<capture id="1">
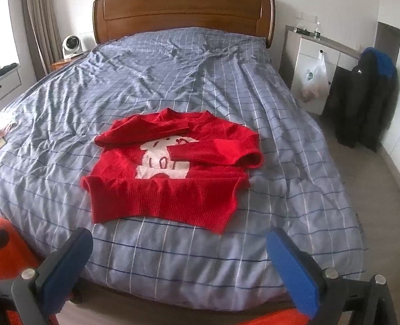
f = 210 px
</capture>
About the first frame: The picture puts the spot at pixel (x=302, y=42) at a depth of 1.33 meters.
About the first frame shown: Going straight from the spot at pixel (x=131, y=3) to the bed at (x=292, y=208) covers 2.19 meters.
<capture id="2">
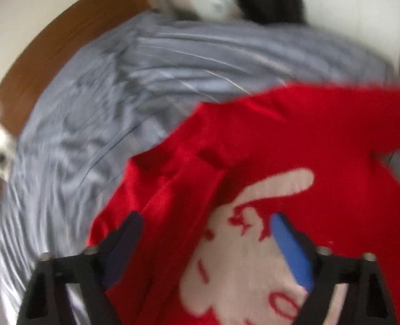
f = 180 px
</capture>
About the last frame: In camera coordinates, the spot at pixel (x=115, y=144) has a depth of 0.29 meters.
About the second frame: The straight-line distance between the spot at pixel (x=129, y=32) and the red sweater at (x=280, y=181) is 1.31 meters.
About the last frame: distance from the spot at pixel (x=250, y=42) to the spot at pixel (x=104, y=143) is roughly 0.37 meters
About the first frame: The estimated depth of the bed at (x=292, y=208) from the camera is 0.41 meters.
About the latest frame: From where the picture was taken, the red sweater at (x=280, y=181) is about 0.16 meters away.
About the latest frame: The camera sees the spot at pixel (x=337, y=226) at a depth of 0.12 meters.
